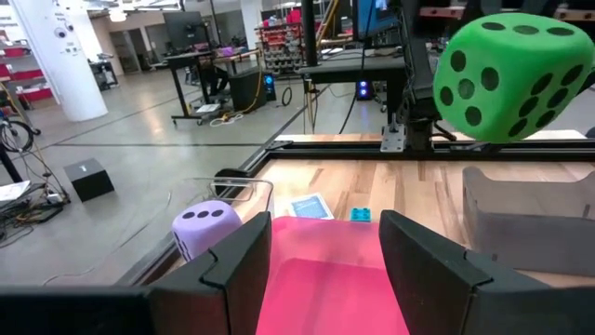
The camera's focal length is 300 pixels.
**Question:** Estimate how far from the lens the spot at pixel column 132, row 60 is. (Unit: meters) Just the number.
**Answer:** 6.02

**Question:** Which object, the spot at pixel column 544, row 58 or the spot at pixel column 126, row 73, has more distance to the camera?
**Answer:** spot at pixel column 126, row 73

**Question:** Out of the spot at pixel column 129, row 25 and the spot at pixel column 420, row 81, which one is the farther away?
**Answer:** spot at pixel column 129, row 25

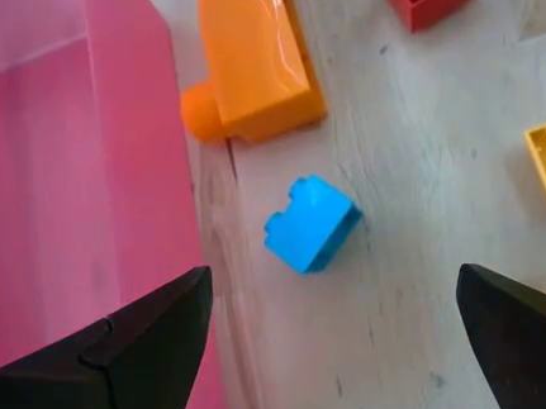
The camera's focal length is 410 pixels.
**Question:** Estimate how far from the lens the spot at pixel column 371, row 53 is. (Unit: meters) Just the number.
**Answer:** 0.18

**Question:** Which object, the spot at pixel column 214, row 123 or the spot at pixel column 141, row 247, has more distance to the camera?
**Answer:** spot at pixel column 214, row 123

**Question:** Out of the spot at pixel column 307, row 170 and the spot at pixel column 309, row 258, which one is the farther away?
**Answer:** spot at pixel column 307, row 170

